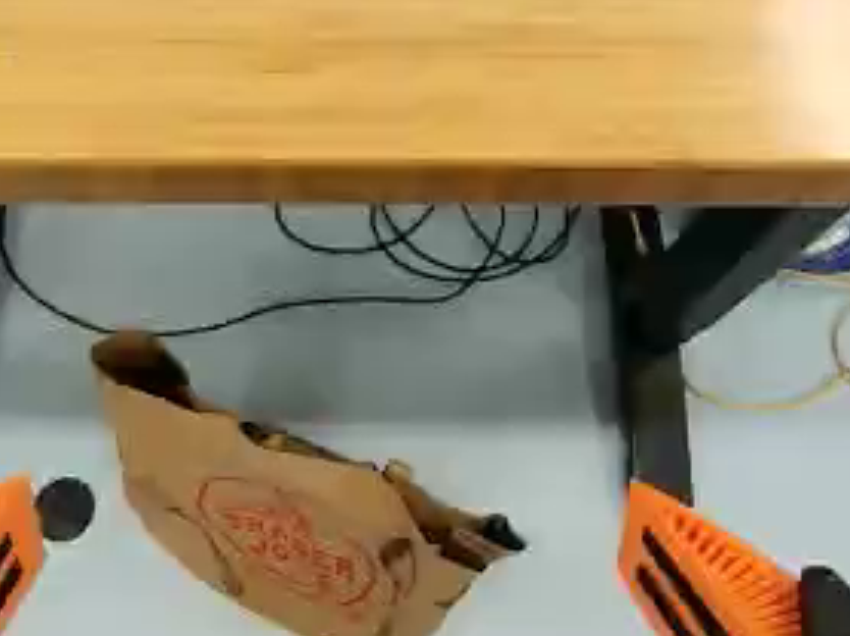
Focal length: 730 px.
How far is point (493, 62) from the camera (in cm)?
20.7
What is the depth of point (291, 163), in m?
0.197
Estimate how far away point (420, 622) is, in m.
0.633
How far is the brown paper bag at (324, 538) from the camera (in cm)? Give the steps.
Real size ~ 31.8 cm
Edges: (110, 424), (450, 605)
Size in the image = sqrt((450 - 110)**2 + (605 - 424)**2) = 385 px
Depth = focal length * real size / size in the image = 730 * 31.8 / 385 = 60.3 cm
